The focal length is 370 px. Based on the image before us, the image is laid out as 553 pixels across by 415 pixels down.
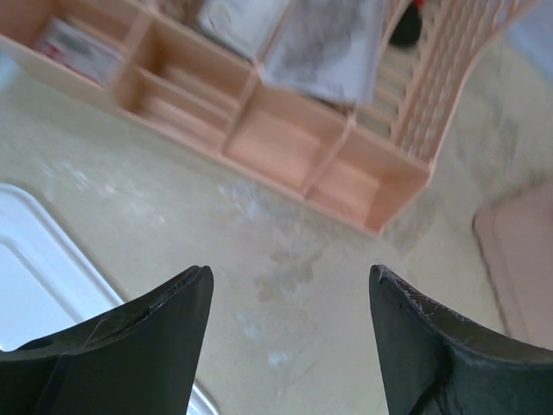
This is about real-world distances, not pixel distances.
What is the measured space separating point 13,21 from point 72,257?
17.4cm

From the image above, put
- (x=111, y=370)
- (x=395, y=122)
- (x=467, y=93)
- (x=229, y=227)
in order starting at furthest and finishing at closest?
(x=467, y=93) > (x=395, y=122) > (x=229, y=227) > (x=111, y=370)

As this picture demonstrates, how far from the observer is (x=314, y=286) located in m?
0.364

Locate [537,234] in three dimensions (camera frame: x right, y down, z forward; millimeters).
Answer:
(233, 24, 310)

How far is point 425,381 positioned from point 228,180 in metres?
0.291

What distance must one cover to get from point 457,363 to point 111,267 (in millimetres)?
317

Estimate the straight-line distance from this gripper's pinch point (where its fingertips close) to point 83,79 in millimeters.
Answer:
196

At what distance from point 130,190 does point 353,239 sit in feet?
0.705

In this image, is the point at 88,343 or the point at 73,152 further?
the point at 73,152

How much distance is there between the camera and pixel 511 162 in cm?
42.2

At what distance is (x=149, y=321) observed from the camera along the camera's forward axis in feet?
0.300

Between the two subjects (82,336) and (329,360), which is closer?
(82,336)

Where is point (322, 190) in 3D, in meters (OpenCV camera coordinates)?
(0.046, -0.017, 0.367)

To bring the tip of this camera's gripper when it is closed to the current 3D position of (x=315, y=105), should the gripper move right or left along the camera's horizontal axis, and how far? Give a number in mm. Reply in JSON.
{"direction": "right", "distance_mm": 24}

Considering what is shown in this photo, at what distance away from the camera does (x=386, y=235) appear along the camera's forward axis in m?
0.383

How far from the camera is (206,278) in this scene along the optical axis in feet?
0.465

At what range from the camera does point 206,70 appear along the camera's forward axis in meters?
0.299

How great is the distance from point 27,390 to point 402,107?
0.397 metres

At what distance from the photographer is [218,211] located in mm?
347

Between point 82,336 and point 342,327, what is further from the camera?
point 342,327

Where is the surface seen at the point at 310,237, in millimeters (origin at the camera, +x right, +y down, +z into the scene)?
(34, 29, 365)

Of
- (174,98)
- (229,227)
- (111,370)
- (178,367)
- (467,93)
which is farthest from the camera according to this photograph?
(467,93)

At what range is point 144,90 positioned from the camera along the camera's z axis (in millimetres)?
311

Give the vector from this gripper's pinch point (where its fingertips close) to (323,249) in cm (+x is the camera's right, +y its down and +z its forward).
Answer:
(4.2, 1.5, 21.9)

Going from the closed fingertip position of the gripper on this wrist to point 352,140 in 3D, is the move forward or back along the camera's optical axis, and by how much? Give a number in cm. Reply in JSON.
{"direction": "forward", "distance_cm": 15.9}

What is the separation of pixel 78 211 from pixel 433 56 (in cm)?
37.8

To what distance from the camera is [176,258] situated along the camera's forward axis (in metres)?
0.338
